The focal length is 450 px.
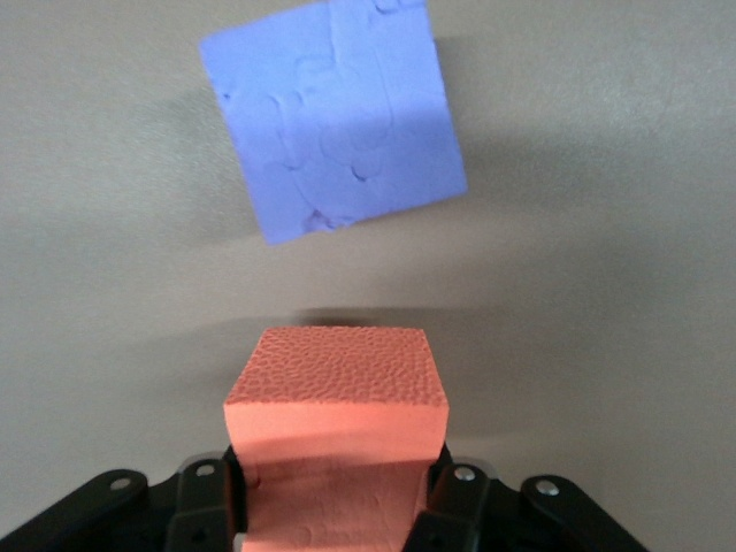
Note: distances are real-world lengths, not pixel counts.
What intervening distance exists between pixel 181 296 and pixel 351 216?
104mm

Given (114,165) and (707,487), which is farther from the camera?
(707,487)

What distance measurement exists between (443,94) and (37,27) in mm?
160

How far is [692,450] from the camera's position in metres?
0.223

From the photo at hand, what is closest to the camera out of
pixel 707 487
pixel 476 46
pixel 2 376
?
pixel 476 46

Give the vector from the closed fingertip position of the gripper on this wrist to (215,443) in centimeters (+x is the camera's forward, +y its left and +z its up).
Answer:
(5.0, 6.5, -1.6)

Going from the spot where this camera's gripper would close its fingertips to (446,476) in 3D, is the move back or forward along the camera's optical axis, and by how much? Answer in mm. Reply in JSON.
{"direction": "back", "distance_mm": 49}

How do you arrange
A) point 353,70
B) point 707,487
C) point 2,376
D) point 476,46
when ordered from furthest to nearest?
point 707,487, point 2,376, point 476,46, point 353,70

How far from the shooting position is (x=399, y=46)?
12.2 centimetres

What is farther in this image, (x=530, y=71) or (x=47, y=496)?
(x=47, y=496)

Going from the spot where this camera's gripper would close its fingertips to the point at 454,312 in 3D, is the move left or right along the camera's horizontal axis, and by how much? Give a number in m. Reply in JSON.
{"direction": "right", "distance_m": 0.048}

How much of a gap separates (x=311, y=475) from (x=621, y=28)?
0.199m

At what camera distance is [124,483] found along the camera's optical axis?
107mm

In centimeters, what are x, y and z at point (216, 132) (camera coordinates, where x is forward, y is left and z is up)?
(18.0, 6.3, 6.0)

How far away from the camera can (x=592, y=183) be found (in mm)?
189

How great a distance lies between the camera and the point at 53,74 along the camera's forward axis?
0.567ft

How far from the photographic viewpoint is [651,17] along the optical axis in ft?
0.572

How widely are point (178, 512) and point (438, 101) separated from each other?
0.397 feet

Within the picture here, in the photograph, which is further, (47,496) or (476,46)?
(47,496)

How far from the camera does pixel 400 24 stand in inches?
4.75

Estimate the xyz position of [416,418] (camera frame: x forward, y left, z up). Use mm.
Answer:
(116, -12, -36)

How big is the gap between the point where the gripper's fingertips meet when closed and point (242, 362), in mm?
68

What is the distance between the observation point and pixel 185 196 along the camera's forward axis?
18.6 cm

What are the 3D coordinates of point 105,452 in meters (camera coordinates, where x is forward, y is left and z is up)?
(0.214, 0.129, -0.083)

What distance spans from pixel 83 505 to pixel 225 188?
124 millimetres

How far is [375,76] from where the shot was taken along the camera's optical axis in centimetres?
12.4

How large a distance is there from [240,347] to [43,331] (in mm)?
88
